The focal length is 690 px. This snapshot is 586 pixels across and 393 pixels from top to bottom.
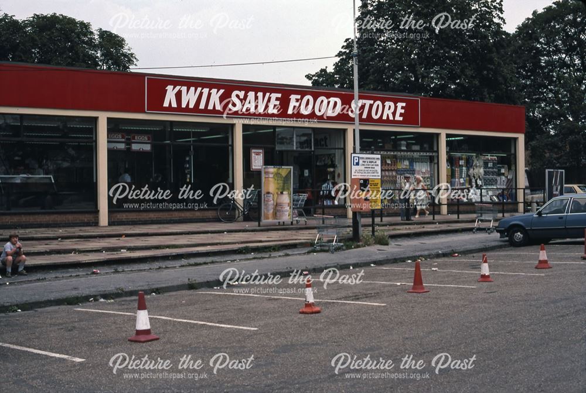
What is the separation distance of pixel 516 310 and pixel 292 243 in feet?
35.5

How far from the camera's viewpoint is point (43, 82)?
75.9 feet

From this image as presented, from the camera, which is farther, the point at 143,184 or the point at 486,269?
the point at 143,184

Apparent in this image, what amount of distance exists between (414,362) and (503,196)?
82.8 feet

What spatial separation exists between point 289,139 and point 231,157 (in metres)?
2.86

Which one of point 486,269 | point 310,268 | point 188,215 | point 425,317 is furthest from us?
point 188,215

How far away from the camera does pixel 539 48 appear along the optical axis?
180ft

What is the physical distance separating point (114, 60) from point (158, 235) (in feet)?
120

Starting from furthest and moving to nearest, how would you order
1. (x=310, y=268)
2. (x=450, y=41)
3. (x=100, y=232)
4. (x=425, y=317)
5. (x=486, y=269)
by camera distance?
1. (x=450, y=41)
2. (x=100, y=232)
3. (x=310, y=268)
4. (x=486, y=269)
5. (x=425, y=317)

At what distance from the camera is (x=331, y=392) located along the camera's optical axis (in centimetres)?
612

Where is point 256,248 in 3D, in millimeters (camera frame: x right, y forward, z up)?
(-1001, 19281, -1433)

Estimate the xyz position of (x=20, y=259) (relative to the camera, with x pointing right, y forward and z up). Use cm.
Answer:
(-589, 1498, -135)

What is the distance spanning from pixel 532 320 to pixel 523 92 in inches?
1908

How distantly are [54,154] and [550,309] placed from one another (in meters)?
18.5

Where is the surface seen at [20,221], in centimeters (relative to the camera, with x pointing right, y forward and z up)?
(-897, 2288, -81)

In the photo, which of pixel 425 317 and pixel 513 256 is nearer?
pixel 425 317

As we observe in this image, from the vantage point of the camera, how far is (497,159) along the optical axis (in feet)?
117

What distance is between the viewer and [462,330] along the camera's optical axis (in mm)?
8594

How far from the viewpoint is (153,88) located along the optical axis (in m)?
25.2

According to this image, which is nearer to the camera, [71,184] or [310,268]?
[310,268]

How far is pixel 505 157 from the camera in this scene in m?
36.0

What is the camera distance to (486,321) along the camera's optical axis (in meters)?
9.09

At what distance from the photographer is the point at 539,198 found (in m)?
36.8
